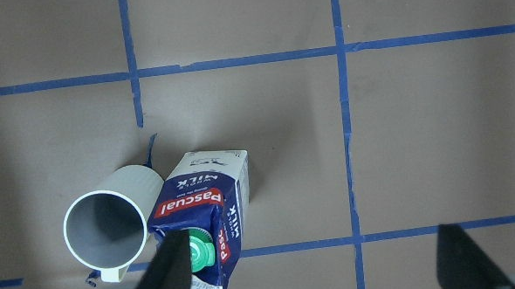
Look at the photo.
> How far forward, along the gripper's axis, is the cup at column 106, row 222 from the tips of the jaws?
Estimated 29.4 cm.
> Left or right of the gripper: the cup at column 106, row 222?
I'd say left.
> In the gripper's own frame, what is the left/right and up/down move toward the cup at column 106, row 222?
It's 21.4 cm to the left and 12.2 cm down.
